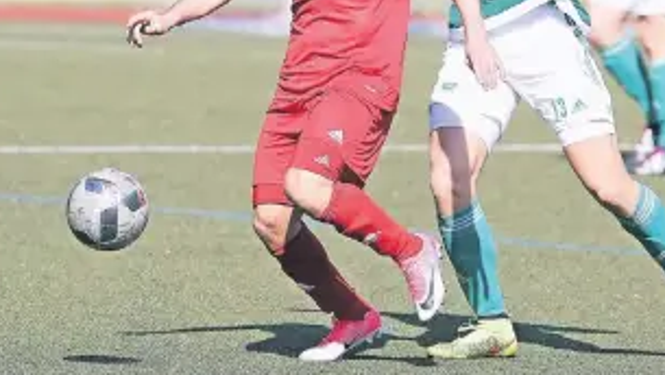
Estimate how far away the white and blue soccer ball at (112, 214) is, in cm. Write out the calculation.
Edges: (65, 209), (149, 209)
Real span ≈ 25.9 cm
Span in the image = 149 − 65 = 84 px
Focal length ≈ 4930 px
Distance from the camera = focal length × real span / span in the image = 4930 × 25.9 / 84 = 1520.1 cm
